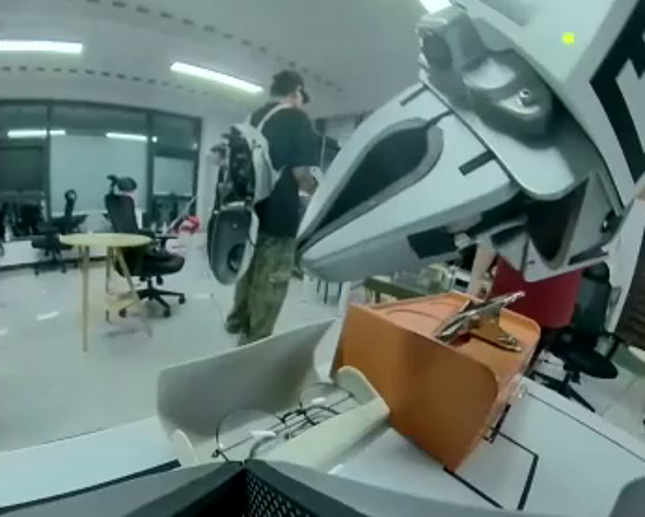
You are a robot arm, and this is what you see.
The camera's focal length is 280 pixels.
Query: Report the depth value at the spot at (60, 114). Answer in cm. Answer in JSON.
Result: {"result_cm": 304}
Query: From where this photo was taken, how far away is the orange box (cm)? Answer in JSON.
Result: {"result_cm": 21}
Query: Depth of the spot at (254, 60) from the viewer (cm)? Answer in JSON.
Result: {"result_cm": 335}
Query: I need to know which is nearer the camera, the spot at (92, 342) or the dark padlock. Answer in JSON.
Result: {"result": null}
